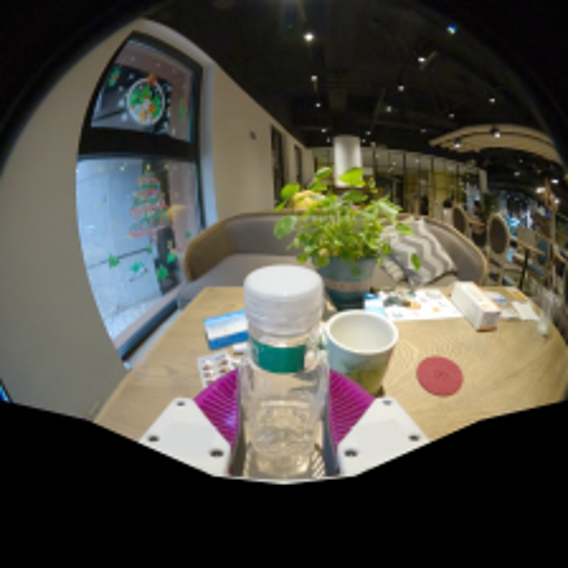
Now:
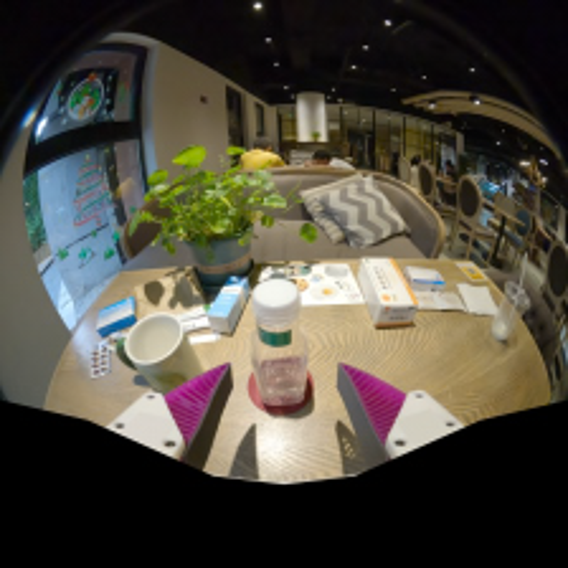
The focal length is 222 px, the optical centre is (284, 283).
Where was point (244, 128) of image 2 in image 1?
[285, 169]
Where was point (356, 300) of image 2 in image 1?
[457, 314]
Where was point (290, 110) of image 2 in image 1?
[325, 154]
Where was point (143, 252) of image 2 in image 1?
[204, 277]
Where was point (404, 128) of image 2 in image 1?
[432, 170]
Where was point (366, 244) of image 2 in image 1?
[424, 282]
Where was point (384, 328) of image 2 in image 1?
[482, 331]
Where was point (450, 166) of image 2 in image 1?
[477, 206]
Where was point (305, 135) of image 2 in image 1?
[342, 180]
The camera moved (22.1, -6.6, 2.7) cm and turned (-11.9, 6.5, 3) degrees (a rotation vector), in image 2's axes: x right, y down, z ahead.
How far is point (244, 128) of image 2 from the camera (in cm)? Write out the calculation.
In image 1: (285, 169)
Lens distortion: too large to triangulate
Estimated depth ≈ 356.8 cm
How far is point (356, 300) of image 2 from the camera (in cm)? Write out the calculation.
In image 1: (457, 314)
Lens distortion: too large to triangulate
Estimated depth ≈ 41.8 cm
